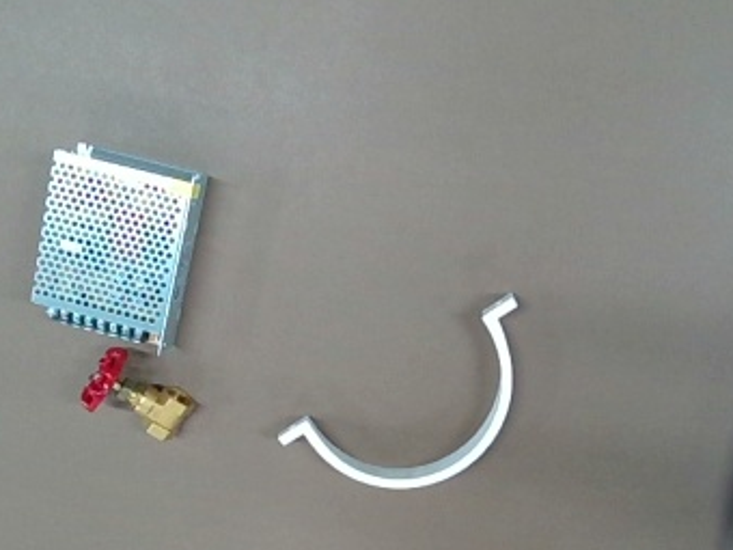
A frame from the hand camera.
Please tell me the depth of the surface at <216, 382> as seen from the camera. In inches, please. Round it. The depth is 25in.
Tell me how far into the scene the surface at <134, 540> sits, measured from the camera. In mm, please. That's 646mm.
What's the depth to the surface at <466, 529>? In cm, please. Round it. I'd say 63cm.
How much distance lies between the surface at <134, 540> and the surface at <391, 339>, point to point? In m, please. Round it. About 0.26m.
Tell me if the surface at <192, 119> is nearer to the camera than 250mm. no
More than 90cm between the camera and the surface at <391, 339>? no
